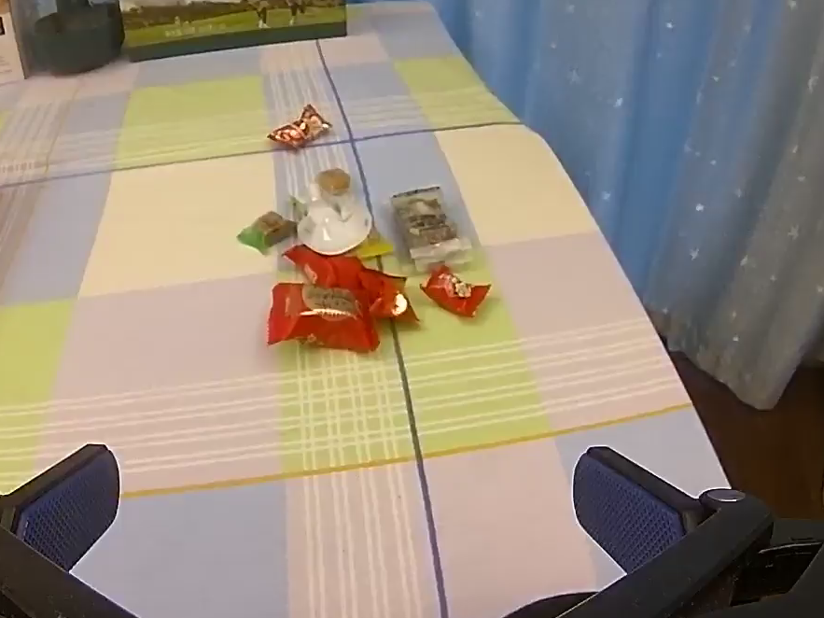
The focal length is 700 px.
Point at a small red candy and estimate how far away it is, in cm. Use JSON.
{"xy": [453, 293], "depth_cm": 44.6}
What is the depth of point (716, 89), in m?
1.03
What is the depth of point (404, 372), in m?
0.42
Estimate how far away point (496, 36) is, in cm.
99.3
